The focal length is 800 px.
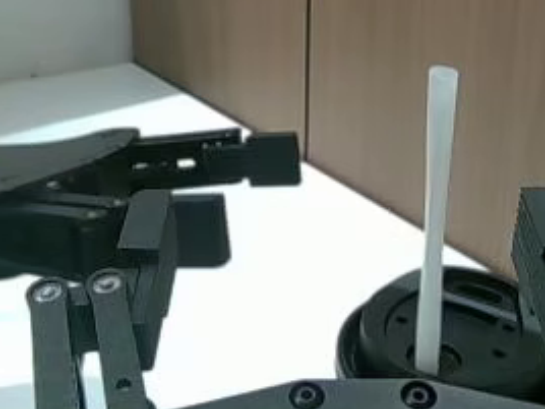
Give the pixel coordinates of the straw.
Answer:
(434, 202)

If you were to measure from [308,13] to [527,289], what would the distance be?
1.640ft

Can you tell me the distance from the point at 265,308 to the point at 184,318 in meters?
0.051

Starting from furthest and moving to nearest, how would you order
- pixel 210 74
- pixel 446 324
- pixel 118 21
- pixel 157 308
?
pixel 118 21 > pixel 210 74 > pixel 446 324 > pixel 157 308

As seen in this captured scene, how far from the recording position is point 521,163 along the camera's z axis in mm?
495

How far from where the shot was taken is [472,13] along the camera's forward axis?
0.495 m

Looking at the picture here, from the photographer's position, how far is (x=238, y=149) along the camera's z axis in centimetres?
28.6

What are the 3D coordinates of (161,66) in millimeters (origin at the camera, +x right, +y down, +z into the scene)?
(-125, -157, 897)

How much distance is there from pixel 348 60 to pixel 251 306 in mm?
213

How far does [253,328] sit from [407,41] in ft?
0.735

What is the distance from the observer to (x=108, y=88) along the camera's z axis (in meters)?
0.869

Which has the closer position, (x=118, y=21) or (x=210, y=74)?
(x=210, y=74)

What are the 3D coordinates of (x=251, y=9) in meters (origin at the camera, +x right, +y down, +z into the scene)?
(-0.019, -0.176, 0.705)

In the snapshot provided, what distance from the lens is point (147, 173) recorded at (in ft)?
0.945

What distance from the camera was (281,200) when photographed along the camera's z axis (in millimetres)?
647

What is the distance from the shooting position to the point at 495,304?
31.7 centimetres

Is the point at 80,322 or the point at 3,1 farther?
the point at 3,1

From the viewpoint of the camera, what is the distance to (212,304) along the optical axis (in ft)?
1.715
